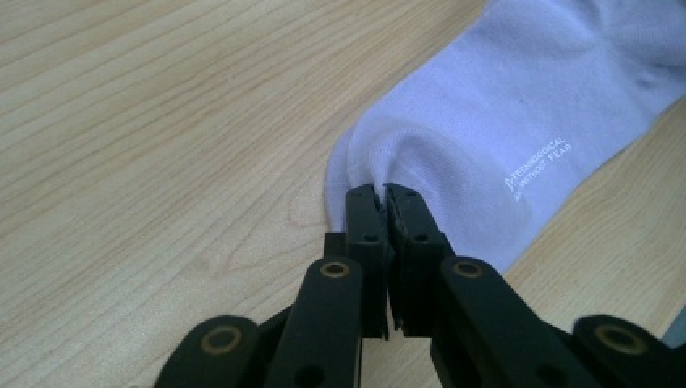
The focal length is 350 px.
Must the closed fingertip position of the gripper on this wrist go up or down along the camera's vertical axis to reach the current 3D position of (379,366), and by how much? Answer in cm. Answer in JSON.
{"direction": "down", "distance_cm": 5.3}

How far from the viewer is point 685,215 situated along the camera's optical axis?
0.156 metres

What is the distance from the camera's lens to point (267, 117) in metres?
0.148

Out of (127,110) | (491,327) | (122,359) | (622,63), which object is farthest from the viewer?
(622,63)

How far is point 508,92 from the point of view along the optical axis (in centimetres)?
15.6

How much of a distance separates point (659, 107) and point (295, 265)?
190 millimetres

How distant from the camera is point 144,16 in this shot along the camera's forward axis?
0.156 m

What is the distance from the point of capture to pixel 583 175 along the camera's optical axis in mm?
154

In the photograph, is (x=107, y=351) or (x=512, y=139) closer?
(x=107, y=351)

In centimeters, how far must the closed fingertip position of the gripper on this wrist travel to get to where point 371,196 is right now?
1.7

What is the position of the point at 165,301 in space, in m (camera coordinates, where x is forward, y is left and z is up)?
(0.121, 0.061, -0.037)

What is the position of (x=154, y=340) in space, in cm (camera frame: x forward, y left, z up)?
(11.7, 6.3, -4.9)

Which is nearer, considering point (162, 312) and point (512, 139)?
point (162, 312)

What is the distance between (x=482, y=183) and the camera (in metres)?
0.124

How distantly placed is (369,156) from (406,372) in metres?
0.077

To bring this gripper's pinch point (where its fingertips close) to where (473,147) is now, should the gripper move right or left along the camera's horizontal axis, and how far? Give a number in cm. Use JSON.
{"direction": "right", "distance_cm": 4.0}

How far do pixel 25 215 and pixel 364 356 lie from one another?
0.428ft

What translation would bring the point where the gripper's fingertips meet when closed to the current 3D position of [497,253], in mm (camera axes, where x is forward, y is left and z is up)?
(12, -46, -14)

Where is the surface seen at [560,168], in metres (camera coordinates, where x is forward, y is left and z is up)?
(0.149, -0.093, 0.011)

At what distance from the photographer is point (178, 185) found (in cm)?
13.4

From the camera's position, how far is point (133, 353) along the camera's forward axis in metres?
0.115

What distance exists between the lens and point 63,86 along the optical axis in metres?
0.141

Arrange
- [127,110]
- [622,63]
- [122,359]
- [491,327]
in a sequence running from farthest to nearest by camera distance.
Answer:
[622,63] > [127,110] > [122,359] > [491,327]

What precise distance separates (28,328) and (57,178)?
0.171ft

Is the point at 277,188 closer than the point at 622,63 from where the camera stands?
Yes

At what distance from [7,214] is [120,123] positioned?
0.160ft

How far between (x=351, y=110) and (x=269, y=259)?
72mm
